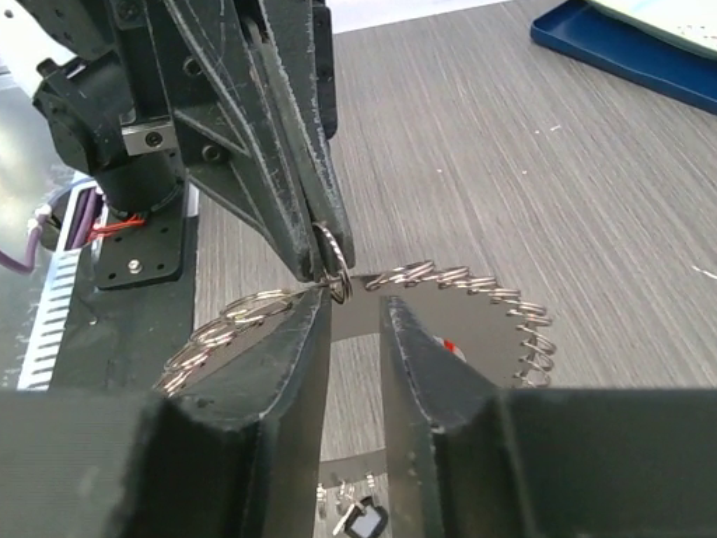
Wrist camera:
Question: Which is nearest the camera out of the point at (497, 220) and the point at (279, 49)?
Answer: the point at (279, 49)

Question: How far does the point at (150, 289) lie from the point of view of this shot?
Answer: ~0.434 m

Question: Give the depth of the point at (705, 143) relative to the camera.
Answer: ~0.459 m

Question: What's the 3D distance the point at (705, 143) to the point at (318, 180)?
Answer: ~0.448 m

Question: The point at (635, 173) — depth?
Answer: ~0.449 m

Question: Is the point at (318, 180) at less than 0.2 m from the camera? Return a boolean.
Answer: true

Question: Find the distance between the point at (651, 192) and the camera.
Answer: ~0.434 m

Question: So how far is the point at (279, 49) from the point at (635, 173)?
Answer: ~0.393 m

